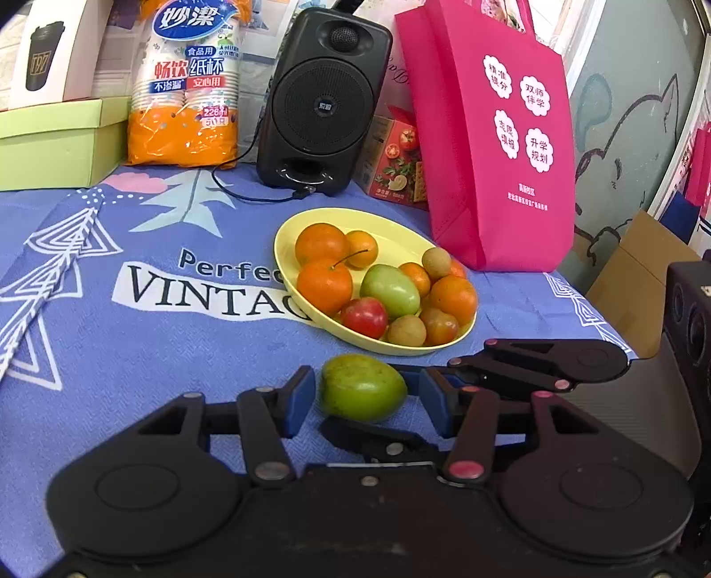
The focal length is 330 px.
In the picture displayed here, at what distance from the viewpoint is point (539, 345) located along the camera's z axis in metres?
0.167

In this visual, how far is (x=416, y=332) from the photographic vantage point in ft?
0.739

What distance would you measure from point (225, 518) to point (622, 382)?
0.511ft

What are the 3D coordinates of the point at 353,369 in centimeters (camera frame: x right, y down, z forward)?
(-0.6, 3.8, 16.2)

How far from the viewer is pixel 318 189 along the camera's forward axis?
1.292ft

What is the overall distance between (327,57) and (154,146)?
0.727 feet

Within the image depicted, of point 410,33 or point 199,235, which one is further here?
point 410,33

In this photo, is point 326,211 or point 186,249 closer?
point 186,249

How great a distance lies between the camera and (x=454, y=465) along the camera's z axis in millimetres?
60

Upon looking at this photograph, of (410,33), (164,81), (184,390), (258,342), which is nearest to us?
(184,390)

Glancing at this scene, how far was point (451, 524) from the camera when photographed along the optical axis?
45 mm

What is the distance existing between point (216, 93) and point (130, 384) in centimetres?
34.0

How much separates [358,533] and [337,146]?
385 mm

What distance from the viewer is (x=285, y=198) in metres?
0.359

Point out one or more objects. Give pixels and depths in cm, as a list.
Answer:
- blue tablecloth [133,356]: 14.4 cm
- yellow bowl [400,240]: 35.2 cm

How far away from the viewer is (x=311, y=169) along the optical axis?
38.3 centimetres

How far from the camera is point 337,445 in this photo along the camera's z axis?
146 millimetres

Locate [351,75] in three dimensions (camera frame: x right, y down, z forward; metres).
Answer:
(-0.016, -0.248, 0.316)
